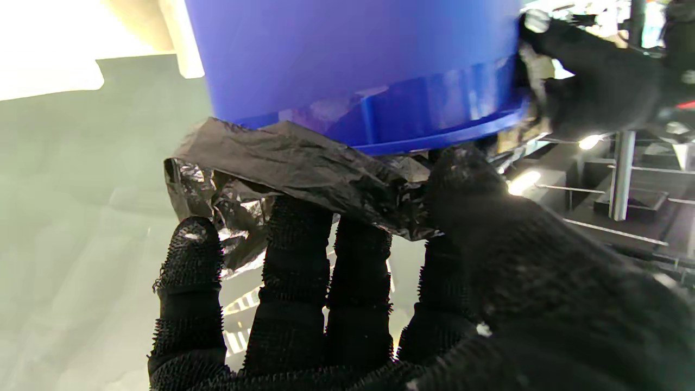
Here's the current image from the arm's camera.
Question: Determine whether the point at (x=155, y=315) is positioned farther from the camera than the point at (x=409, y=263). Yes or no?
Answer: No.

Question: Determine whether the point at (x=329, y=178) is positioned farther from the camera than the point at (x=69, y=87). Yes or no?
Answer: No.

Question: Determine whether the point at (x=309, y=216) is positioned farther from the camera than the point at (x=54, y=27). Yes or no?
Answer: No.

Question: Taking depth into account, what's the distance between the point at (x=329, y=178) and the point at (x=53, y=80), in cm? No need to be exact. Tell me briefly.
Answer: Going straight from the point at (x=329, y=178) to the point at (x=53, y=80) covers 54 centimetres.

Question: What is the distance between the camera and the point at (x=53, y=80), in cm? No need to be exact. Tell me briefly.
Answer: The camera is separated from the point at (x=53, y=80) by 41 centimetres.

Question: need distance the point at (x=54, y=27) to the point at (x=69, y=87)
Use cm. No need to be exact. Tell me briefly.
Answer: The Euclidean distance from the point at (x=54, y=27) to the point at (x=69, y=87) measures 8 centimetres.

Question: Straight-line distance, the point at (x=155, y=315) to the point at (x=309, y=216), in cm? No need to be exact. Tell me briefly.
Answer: The distance from the point at (x=155, y=315) to the point at (x=309, y=216) is 56 centimetres.

